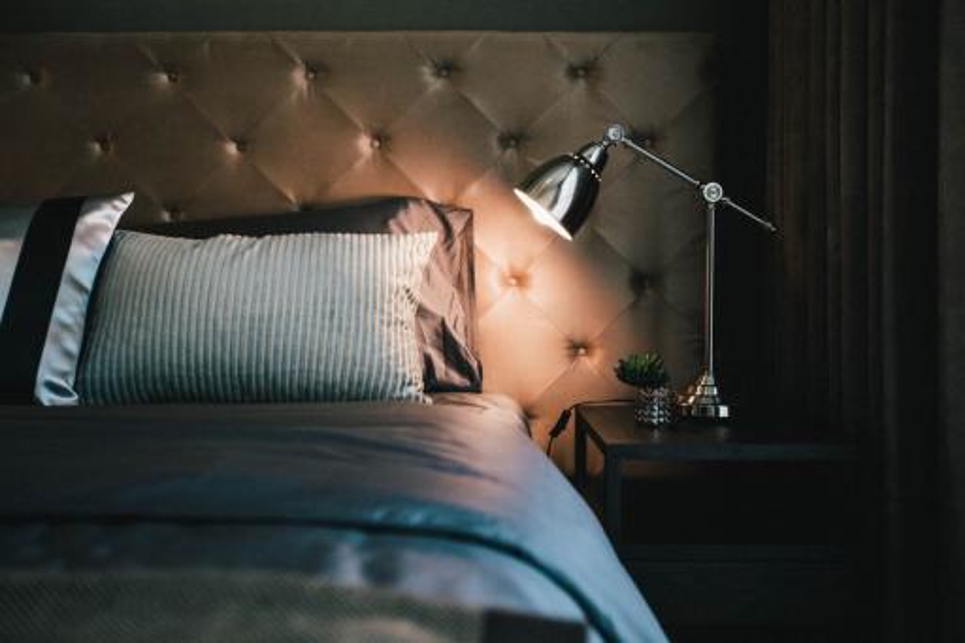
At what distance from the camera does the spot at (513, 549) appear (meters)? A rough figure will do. 1.32
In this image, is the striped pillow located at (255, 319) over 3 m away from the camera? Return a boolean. False
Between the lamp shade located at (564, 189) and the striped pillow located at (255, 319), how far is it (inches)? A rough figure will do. 22
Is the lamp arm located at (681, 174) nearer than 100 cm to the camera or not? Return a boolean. False
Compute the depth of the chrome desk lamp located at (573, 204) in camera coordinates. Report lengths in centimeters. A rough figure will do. 212
